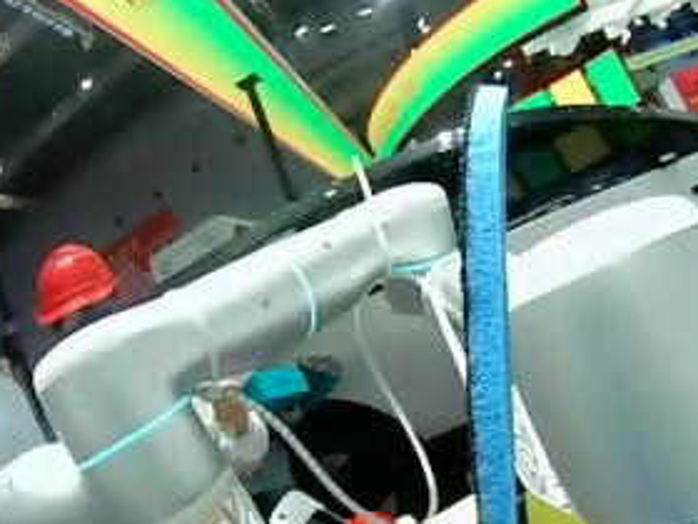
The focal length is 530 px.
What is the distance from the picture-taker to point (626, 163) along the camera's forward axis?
2474mm

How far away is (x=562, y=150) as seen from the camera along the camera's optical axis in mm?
2594

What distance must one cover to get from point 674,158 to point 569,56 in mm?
4415

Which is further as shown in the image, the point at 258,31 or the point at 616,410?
the point at 258,31

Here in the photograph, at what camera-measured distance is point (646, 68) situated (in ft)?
19.401

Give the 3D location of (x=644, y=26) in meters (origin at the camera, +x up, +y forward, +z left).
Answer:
(3.438, 6.015, -3.844)

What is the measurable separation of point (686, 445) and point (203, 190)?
23.228ft

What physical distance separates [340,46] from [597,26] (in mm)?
3495

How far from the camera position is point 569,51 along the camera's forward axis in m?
6.203

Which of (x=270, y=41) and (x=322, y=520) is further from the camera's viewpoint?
(x=270, y=41)

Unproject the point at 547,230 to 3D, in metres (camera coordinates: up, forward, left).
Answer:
(0.166, 2.504, -0.980)

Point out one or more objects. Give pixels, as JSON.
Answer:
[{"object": "insole", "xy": [487, 308]}]

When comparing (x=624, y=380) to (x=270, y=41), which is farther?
(x=270, y=41)

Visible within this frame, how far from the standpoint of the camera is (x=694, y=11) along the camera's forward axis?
576.8 centimetres

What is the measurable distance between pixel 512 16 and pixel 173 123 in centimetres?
463.8

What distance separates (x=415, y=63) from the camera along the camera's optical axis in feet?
21.199

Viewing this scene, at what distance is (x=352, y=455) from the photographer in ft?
8.858

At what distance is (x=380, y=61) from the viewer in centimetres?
711.5
